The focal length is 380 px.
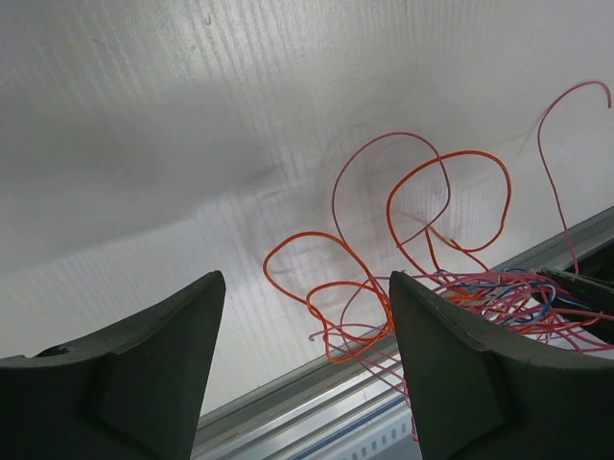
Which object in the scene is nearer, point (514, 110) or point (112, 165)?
point (112, 165)

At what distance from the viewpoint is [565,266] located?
12.94 inches

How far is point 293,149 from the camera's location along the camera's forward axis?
177 millimetres

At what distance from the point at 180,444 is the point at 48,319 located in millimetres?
112

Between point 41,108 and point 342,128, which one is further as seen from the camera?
point 342,128

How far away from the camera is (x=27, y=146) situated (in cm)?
13.8

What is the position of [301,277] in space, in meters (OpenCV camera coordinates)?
(0.001, 0.023, 0.218)

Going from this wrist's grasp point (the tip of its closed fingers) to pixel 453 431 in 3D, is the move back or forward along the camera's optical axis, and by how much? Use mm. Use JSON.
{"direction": "back", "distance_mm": 66}

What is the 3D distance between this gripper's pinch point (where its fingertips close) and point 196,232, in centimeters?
6.0

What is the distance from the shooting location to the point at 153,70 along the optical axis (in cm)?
14.1

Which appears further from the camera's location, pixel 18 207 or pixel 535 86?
pixel 535 86

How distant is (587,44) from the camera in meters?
0.209

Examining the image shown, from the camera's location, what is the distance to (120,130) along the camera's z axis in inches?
5.78

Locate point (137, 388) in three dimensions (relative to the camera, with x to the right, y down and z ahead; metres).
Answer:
(-0.034, 0.031, 0.078)

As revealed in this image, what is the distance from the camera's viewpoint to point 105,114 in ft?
0.466

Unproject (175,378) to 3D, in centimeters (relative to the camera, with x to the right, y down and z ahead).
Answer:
(-3.2, 3.7, 9.8)

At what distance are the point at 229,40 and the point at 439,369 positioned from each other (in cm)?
13.6

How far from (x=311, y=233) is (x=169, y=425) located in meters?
0.127

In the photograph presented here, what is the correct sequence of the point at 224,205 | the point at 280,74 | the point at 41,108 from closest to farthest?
1. the point at 41,108
2. the point at 280,74
3. the point at 224,205

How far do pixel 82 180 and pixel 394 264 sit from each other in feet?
0.587

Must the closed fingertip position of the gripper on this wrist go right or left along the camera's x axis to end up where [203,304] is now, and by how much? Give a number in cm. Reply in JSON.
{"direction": "left", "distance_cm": 3.0}

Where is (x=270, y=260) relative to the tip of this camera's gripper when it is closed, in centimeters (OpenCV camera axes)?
(-1.4, -0.5, 5.4)

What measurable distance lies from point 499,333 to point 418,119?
13.9 cm

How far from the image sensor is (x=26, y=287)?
6.43 inches

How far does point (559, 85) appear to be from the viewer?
0.217 metres

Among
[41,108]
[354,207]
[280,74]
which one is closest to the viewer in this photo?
[41,108]
